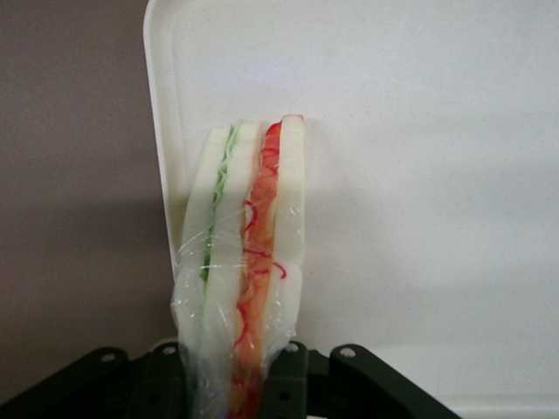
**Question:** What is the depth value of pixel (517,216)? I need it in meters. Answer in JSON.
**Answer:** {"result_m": 0.188}

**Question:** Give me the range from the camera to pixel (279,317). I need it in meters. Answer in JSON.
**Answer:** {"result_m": 0.115}

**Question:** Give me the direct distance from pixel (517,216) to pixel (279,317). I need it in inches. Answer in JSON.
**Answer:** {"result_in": 6.1}

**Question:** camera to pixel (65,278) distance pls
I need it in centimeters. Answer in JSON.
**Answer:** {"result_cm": 21.4}

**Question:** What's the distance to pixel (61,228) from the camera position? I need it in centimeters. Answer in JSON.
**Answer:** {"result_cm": 20.8}

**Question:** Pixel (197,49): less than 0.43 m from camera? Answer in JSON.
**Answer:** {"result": true}

